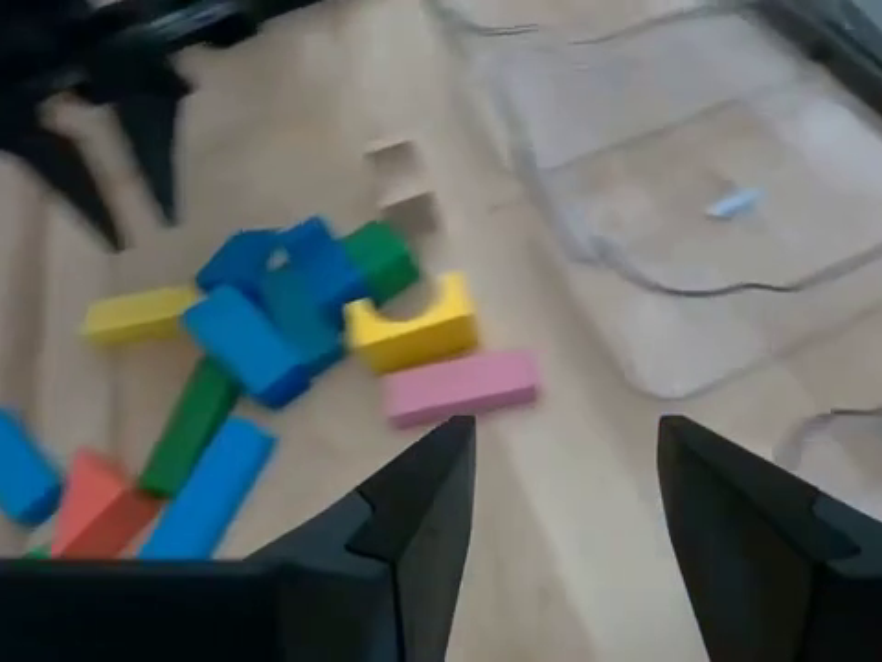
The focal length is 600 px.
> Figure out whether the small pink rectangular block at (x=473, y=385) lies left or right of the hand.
Confirmed: left.
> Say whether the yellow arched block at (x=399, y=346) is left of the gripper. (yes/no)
Yes.
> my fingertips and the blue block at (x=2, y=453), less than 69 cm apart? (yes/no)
Yes.
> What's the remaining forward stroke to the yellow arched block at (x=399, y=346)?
18.7 cm.
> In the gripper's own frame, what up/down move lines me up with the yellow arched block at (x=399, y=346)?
The TCP, moving up or down in the gripper's frame to center on the yellow arched block at (x=399, y=346), needs to go 5.8 cm down.
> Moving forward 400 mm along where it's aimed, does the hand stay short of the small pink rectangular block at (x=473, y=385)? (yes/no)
No.
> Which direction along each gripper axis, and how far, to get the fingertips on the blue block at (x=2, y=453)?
The fingertips will meet the blue block at (x=2, y=453) after a gripper-frame move of 27.7 cm to the left, 11.1 cm down and 17.0 cm forward.
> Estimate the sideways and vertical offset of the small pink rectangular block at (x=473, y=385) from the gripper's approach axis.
Go 3.1 cm to the left and 7.1 cm down.
